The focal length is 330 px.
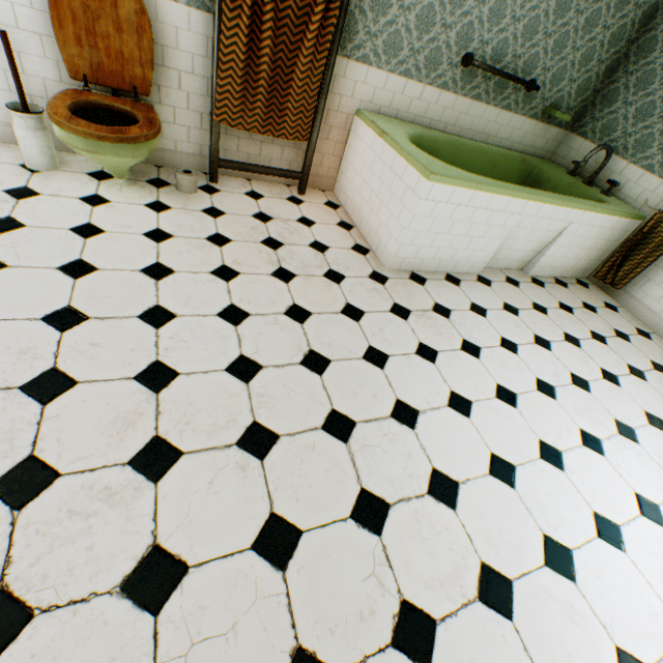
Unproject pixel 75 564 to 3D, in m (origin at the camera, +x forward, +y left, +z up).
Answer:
(1.06, 0.82, -0.74)

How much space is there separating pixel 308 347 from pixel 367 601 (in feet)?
4.00

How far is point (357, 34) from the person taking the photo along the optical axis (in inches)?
111

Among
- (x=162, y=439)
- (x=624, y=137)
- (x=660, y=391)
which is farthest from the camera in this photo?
(x=624, y=137)

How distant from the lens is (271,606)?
3.68ft

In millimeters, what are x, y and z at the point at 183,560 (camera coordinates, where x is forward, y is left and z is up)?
(1142, 508, -790)

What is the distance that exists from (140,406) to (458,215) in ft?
8.56

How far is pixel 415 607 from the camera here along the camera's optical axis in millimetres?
1236

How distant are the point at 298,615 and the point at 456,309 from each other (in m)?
2.33

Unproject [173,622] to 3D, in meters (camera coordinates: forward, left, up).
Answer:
(1.03, 0.49, -0.90)

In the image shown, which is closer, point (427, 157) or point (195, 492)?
point (195, 492)

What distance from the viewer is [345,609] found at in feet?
3.85

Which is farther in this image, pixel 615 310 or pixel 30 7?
pixel 615 310

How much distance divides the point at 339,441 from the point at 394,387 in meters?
0.52

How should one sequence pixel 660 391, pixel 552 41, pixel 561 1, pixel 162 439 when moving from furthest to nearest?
pixel 552 41, pixel 561 1, pixel 660 391, pixel 162 439

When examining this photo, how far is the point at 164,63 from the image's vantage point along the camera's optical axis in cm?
258

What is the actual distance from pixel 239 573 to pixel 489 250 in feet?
10.4

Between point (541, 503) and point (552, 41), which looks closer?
point (541, 503)

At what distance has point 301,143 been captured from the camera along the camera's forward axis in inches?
131

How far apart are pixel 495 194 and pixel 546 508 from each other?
2.26 meters

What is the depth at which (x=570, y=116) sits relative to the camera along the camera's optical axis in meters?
3.85

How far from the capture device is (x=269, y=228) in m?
2.85

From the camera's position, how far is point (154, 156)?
300cm
